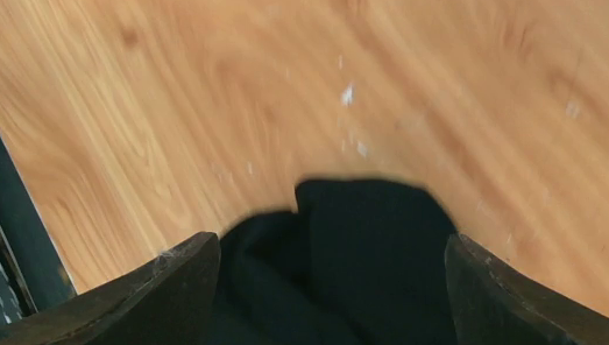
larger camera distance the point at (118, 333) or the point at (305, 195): The point at (305, 195)
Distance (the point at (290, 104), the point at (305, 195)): 0.067 m
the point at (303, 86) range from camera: 0.355 m
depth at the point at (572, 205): 0.311 m
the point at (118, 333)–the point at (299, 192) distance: 0.245 m
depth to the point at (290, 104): 0.353 m
